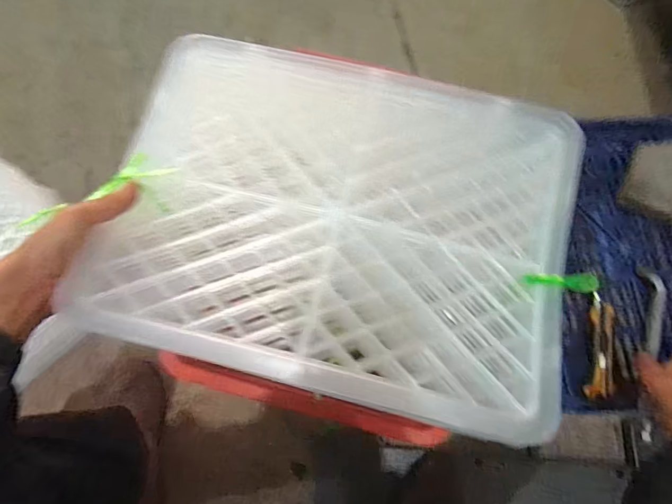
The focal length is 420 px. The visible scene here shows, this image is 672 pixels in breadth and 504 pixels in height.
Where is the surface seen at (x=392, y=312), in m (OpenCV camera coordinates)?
(0.050, 0.053, 0.366)

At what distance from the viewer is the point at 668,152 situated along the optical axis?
27.12 inches

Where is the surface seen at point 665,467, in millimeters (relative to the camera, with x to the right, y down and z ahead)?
(294, 193, 375)

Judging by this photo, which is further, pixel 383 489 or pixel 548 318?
pixel 383 489

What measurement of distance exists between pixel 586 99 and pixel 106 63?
1045 millimetres

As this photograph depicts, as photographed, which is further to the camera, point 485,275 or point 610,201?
point 610,201

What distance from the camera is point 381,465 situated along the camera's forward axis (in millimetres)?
664

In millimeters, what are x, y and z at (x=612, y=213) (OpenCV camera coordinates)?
(447, -62, 679)

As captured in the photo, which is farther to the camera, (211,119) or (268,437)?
(268,437)

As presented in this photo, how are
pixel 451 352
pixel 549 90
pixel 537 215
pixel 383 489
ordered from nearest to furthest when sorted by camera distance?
pixel 451 352
pixel 537 215
pixel 383 489
pixel 549 90

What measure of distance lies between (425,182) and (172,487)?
651mm

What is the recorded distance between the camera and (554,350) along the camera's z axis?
35.6cm

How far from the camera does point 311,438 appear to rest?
72.2cm

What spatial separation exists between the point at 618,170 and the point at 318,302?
62.3 cm

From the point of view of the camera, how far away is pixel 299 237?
1.281 ft

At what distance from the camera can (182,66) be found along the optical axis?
0.42 meters

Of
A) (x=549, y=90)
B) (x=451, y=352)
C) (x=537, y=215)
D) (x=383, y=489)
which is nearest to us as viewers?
(x=451, y=352)

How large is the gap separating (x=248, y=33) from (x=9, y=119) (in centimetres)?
56.2

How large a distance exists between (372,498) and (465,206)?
49.3 centimetres

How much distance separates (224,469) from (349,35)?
0.94 metres

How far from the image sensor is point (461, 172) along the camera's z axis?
0.42m

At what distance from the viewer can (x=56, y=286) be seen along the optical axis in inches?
13.87

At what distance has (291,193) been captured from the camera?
1.323ft
